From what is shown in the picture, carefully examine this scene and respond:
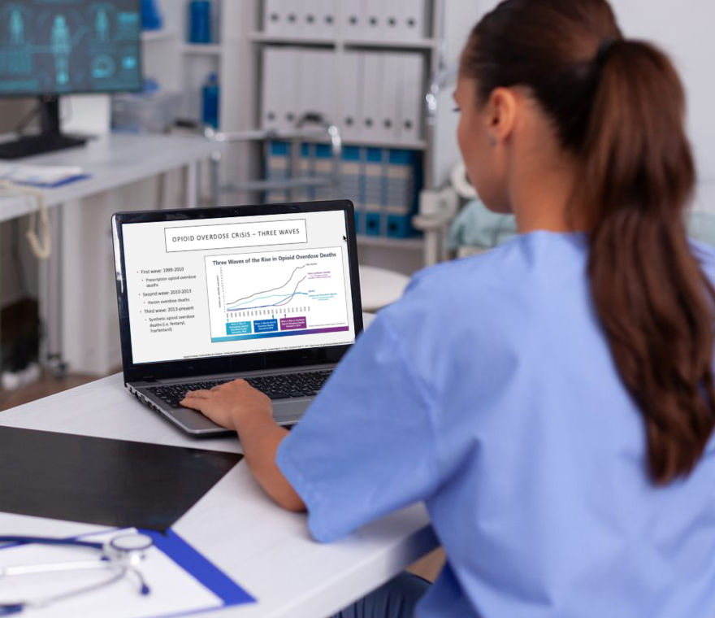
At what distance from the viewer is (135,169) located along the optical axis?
2979 millimetres

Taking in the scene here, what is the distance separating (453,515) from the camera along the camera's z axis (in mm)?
940

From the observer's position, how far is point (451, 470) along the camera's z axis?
0.92m

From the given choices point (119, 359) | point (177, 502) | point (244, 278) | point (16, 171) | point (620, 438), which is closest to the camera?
point (620, 438)

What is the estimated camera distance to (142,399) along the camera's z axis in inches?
54.5

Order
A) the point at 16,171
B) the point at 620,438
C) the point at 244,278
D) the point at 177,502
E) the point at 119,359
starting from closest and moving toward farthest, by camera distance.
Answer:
the point at 620,438 → the point at 177,502 → the point at 244,278 → the point at 16,171 → the point at 119,359

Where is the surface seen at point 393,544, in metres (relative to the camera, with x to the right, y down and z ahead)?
(0.04, 0.23, 1.03)

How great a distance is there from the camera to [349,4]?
161 inches

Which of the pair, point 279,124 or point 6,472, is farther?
point 279,124

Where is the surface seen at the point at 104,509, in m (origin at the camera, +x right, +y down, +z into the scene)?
(-0.26, 0.21, 1.08)

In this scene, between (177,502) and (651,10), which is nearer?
(177,502)

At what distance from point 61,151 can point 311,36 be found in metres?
1.40

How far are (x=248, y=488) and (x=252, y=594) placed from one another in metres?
0.23

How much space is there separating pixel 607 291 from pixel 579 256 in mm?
52

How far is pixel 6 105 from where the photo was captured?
410 cm

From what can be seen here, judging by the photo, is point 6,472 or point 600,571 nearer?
point 600,571

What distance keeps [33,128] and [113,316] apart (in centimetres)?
101

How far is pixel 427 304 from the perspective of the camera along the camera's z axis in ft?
3.03

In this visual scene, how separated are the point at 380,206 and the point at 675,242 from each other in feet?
10.9

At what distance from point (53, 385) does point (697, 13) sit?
8.50 ft

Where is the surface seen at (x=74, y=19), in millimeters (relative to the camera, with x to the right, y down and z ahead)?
(-837, -854, 3090)

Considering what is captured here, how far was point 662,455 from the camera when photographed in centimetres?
91

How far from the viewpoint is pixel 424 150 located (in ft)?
13.9
